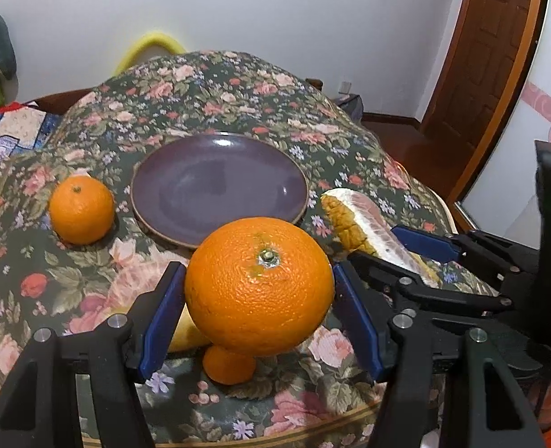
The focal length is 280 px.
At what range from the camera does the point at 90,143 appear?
12.80 inches

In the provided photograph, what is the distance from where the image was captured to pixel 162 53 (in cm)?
116.2

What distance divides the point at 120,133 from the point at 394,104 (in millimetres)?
2150

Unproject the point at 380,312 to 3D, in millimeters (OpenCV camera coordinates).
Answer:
(35, 30, 84)

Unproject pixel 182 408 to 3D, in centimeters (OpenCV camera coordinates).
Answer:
(-5.6, 11.9, 14.0)

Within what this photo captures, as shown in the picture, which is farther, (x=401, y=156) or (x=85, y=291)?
(x=401, y=156)

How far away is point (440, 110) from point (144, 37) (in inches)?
85.19

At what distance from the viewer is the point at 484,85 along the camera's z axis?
136.0cm

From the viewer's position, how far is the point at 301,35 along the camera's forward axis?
134.6 cm

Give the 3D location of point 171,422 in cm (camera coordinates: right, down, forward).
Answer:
(-6.2, 12.7, 13.2)

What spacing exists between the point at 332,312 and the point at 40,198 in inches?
12.68

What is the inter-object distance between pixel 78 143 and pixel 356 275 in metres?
0.407

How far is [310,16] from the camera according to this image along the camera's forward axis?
4.134ft

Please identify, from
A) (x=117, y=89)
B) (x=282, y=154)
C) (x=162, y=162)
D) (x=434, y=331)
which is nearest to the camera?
(x=434, y=331)

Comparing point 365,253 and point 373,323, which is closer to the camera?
point 373,323

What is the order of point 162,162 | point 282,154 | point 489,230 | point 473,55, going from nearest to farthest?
point 162,162
point 282,154
point 489,230
point 473,55

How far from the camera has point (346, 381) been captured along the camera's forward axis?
0.170 metres

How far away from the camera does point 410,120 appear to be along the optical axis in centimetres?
213.0

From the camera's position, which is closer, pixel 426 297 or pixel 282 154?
pixel 426 297

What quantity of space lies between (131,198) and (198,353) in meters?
0.167

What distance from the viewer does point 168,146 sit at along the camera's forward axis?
0.319 meters

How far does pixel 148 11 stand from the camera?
97.3cm

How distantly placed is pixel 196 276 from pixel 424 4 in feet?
7.433
